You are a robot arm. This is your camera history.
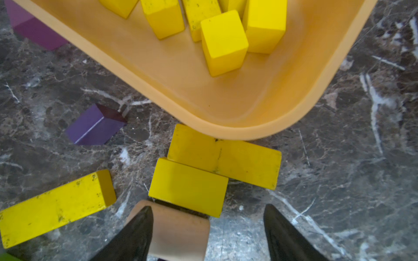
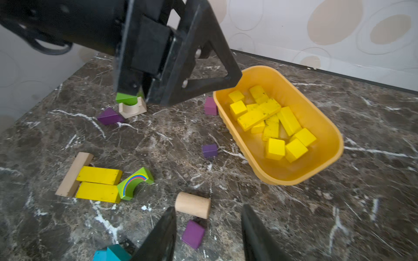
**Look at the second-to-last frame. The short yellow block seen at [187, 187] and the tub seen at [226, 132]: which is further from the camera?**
Farther: the short yellow block

